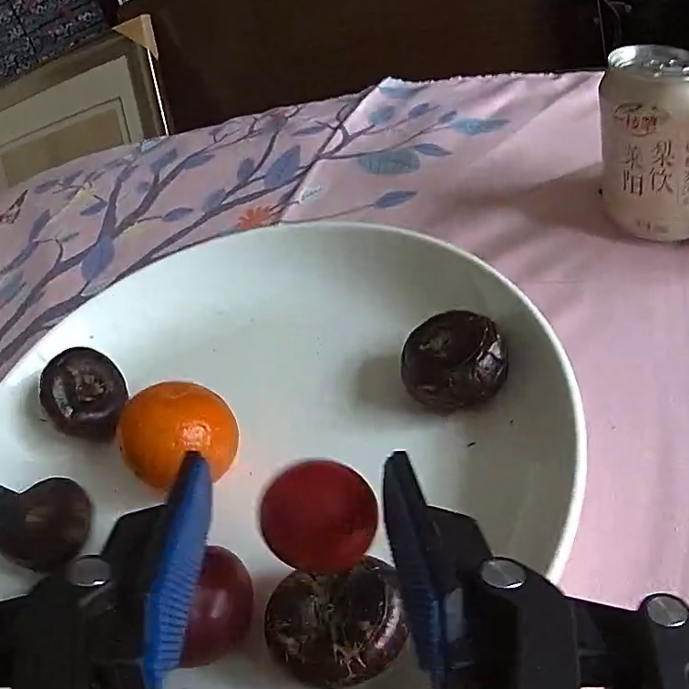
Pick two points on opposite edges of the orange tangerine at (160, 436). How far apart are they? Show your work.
Physical span ≈ 4.4 cm
Edge pixels: (119, 448), (236, 417)
Apparent span = √((236 - 119)² + (448 - 417)²) = 121 px
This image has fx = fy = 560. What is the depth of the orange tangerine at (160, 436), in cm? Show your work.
Depth = focal length · physical span / apparent span = 560 · 4.4 / 121 = 20.4 cm
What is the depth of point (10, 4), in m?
1.108
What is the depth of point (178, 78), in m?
1.070
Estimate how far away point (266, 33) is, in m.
0.979
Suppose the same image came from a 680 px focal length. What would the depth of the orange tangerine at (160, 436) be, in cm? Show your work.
Depth = focal length · physical span / apparent span = 680 · 4.4 / 121 = 24.7 cm
